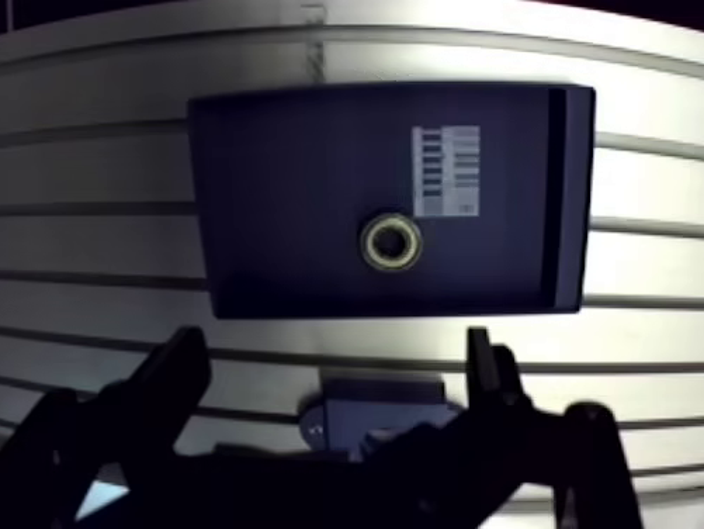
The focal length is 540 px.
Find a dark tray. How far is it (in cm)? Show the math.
Pixel: (453, 161)
Edges: (391, 83), (395, 315)
Size in pixels = sqrt((395 - 391)**2 + (315 - 83)**2) = 232 px
True size ~ 12.7 cm
Depth = focal length * true size / size in pixels = 540 * 12.7 / 232 = 29.6 cm
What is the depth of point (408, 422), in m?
0.331
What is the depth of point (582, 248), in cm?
28.2
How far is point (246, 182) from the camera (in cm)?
28.8
